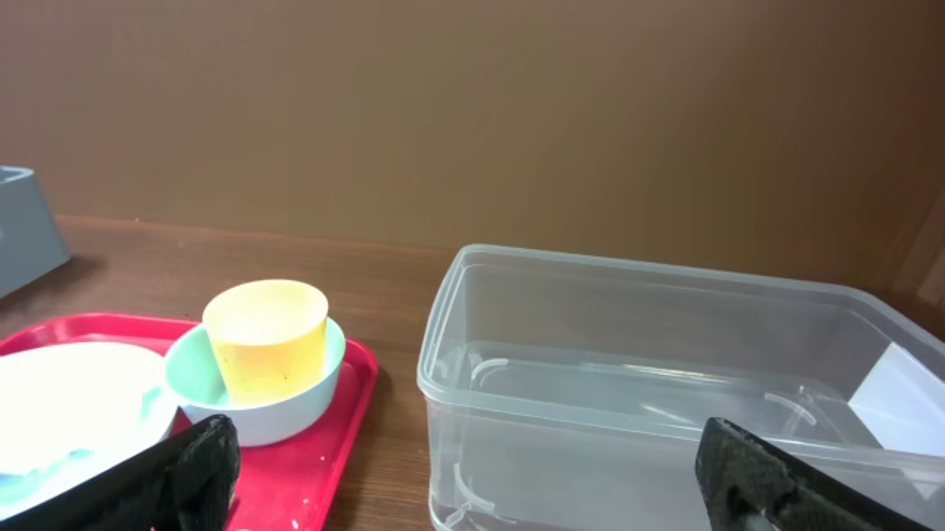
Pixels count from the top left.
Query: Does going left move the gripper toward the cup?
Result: Yes.
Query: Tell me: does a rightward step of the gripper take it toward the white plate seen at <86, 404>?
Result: No.
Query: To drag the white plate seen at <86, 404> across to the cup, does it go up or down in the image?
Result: Up.
